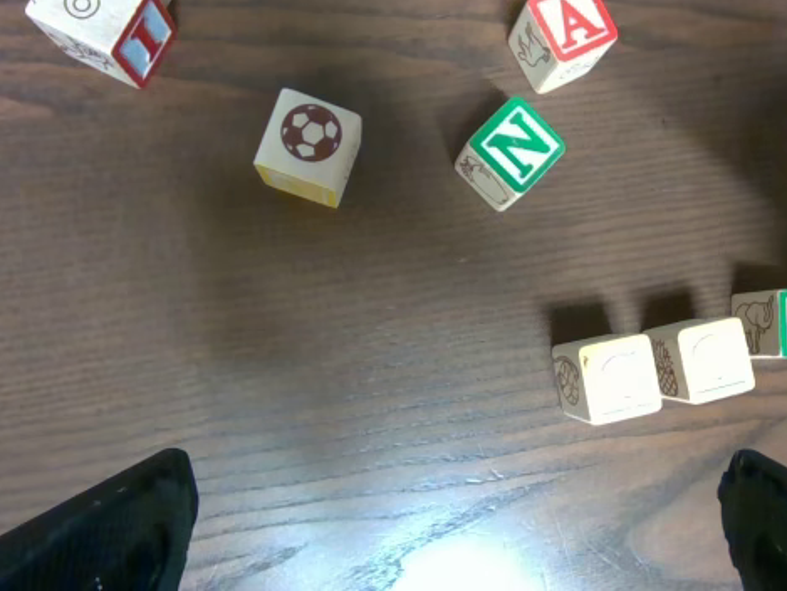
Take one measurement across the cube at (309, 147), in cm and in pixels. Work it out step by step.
Real size ≈ 3.2 cm
Edge pixels: (265, 132), (352, 163)
Apparent size = √((352 - 265)² + (163 - 132)²) = 92 px
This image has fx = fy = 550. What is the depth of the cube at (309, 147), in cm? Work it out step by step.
Depth = focal length · real size / apparent size = 550 · 3.2 / 92 = 19.1 cm
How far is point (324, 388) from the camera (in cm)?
21.7
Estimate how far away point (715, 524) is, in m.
0.240
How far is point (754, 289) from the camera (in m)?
0.254
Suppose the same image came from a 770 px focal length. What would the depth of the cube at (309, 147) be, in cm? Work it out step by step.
Depth = focal length · real size / apparent size = 770 · 3.2 / 92 = 26.8 cm
